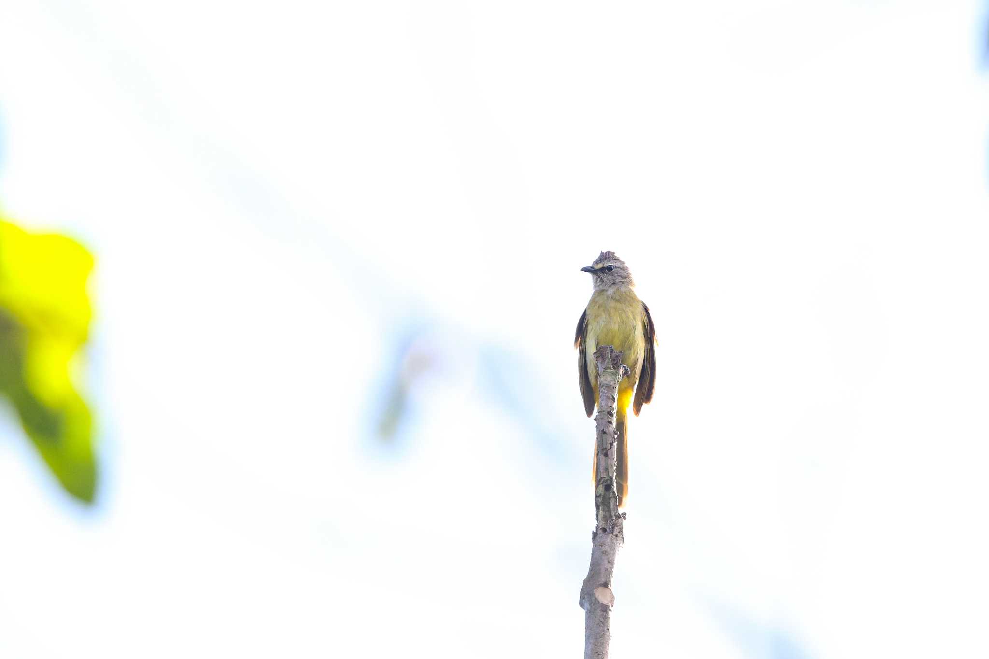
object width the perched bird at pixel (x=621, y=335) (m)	0.05
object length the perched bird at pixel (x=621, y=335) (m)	0.17
